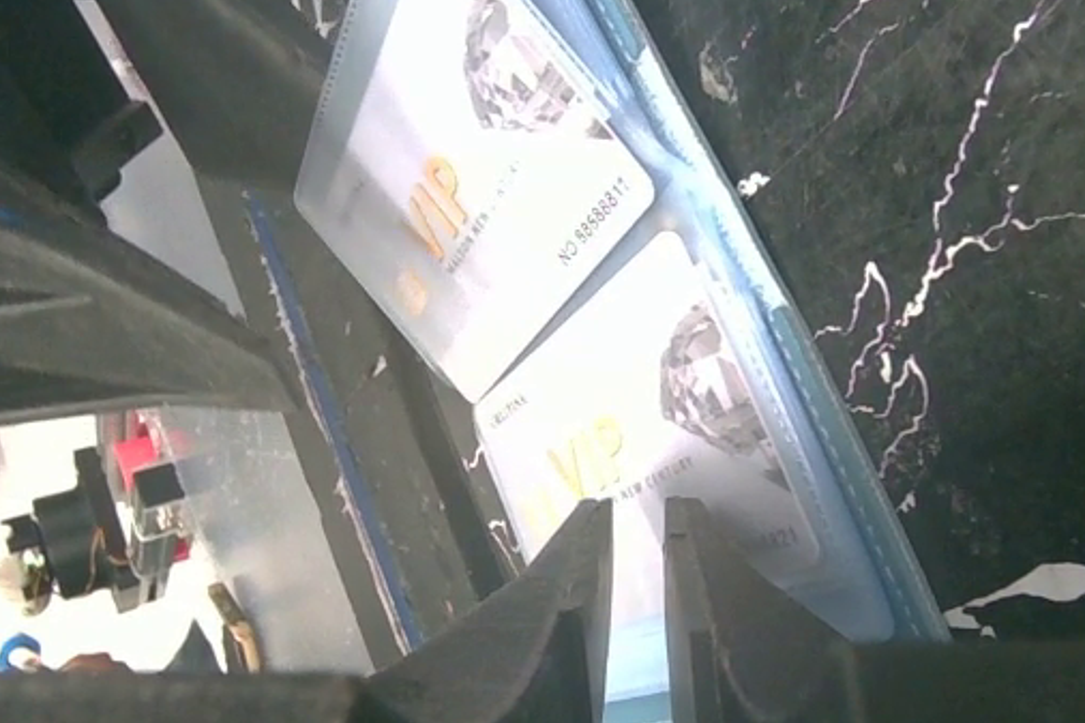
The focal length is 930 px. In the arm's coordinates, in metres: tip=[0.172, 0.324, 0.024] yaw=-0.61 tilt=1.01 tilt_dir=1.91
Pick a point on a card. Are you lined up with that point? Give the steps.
Card: pixel (487, 194)
Spot straight below the gripper: (714, 489)
Offset right in the picture ≈ -0.046 m
Offset up in the picture ≈ 0.045 m
Picture right, in the arm's axes = (cos(yaw), sin(yaw)) = (cos(-0.61), sin(-0.61)) = (0.820, -0.573)
Picture up, in the arm's axes = (-sin(yaw), cos(yaw)) = (0.573, 0.820)
Move = offset right · picture right + offset up · picture up = -0.046 · (0.820, -0.573) + 0.045 · (0.573, 0.820) = (-0.012, 0.063) m
Goal = tip + move = (0.172, 0.324) + (-0.012, 0.063) = (0.160, 0.387) m
Distance to move = √((-0.012)² + 0.063²) = 0.064 m
Lined up (within 0.02 m)? 0.064 ≥ 0.02, so no
